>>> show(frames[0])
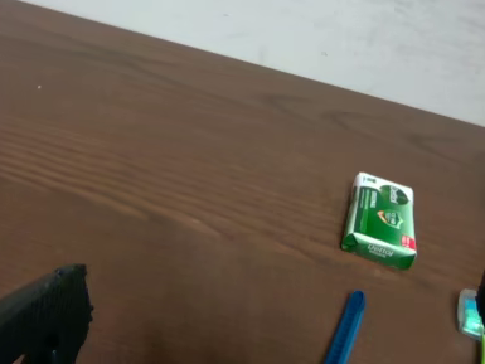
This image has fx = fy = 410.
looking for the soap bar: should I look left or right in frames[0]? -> Right
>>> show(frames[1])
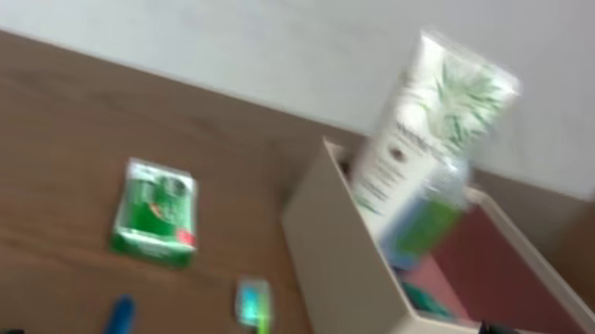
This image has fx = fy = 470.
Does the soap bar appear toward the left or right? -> Left
